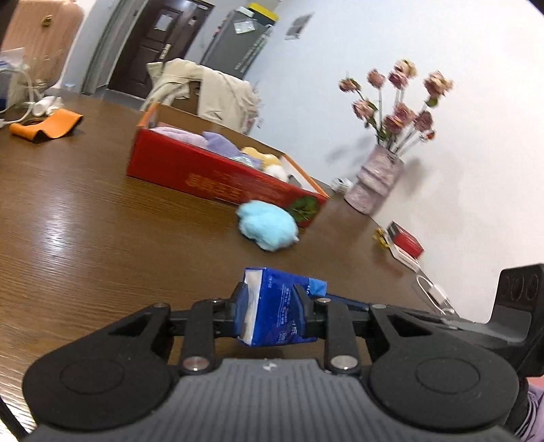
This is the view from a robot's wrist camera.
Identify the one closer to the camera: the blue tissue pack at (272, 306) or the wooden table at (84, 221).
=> The blue tissue pack.
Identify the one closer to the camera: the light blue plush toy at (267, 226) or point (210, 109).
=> The light blue plush toy at (267, 226).
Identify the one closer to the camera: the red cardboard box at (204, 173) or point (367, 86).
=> The red cardboard box at (204, 173).
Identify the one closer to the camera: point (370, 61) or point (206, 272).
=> Point (206, 272).
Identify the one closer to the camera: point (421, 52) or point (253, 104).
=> Point (421, 52).
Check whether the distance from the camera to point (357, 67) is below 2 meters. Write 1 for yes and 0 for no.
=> 1
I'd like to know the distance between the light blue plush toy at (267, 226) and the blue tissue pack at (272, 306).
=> They're about 0.182 meters apart.
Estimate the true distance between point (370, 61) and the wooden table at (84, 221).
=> 1.397 meters
